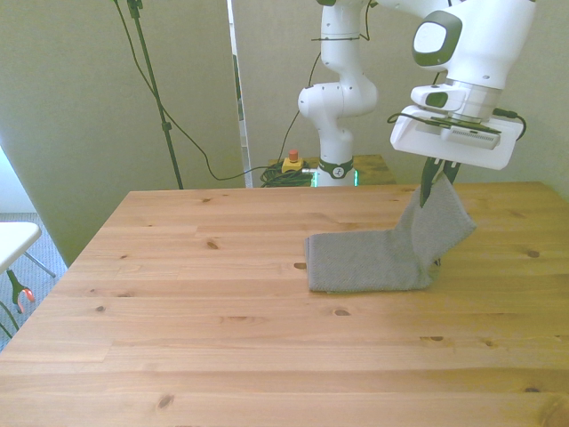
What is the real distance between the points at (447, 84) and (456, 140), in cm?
9.1
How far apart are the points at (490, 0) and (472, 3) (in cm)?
3.4
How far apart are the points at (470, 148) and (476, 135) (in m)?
0.02
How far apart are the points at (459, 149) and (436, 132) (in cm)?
4.9
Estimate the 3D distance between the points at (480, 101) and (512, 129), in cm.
8.7
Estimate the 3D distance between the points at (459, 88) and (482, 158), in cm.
13.1
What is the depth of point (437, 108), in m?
0.55
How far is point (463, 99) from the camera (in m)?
0.53
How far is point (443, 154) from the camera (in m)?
0.59
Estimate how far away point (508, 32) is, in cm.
48.1
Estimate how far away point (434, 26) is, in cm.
55.3
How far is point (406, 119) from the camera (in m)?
0.57
